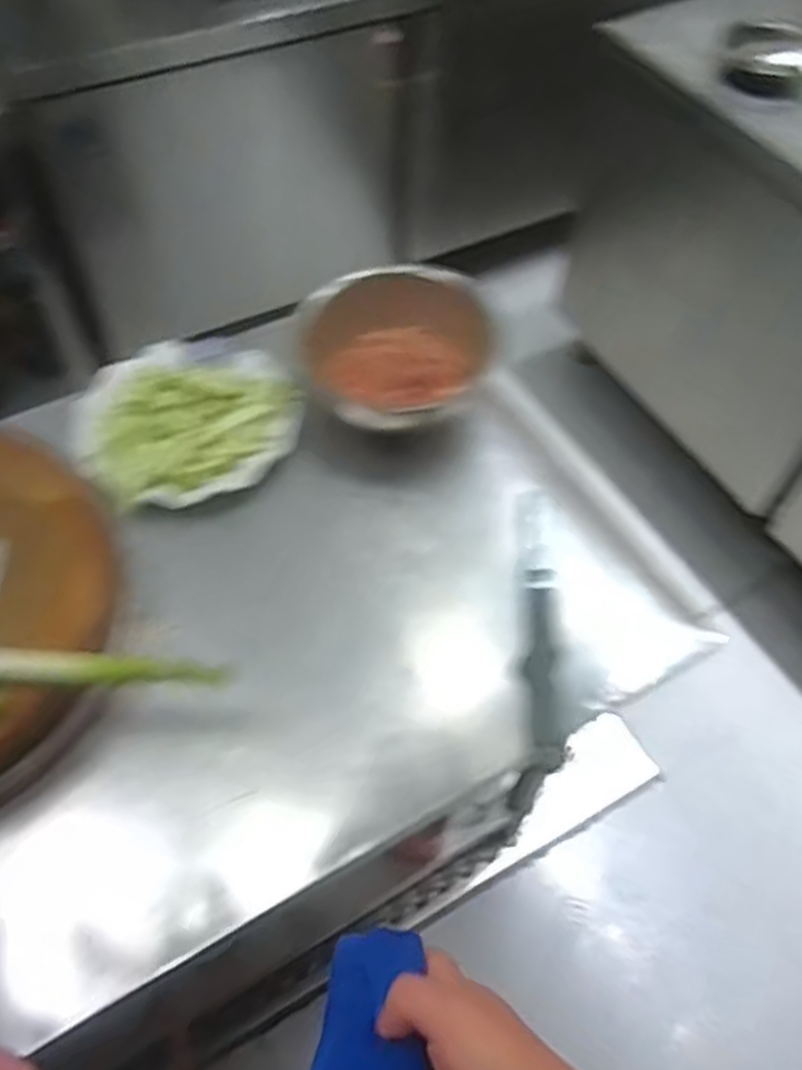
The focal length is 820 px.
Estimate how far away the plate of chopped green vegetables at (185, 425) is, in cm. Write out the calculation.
Edges: (70, 422), (302, 422)
Actual size ≈ 24.7 cm
Apparent size = 302 − 70 = 232 px
Depth = focal length × actual size ÷ apparent size = 820 × 24.7 ÷ 232 = 87.3 cm
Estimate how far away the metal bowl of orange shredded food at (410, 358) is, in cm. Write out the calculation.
Edges: (297, 348), (496, 348)
Actual size ≈ 21.5 cm
Apparent size = 496 − 297 = 199 px
Depth = focal length × actual size ÷ apparent size = 820 × 21.5 ÷ 199 = 88.6 cm
